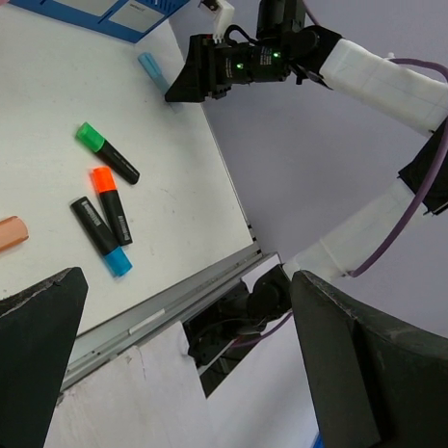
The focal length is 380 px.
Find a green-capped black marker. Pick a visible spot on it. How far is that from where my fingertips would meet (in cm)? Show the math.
Where the fingertips would meet: pixel (186, 277), depth ≈ 14.9 cm
Green-capped black marker: pixel (88, 135), depth ≈ 48.5 cm
Ahead = object depth − fingertip depth = 48.5 − 14.9 = 33.6 cm
Right of the fingertips ≈ -13.8 cm
Down from the fingertips ≈ -14.5 cm
Straight-line distance = √(ahead² + right² + down²) = √(33.6² + (-13.8)² + (-14.5)²) = 39.1 cm
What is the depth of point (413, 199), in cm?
43.0
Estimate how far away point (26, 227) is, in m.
0.393
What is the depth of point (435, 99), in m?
0.430
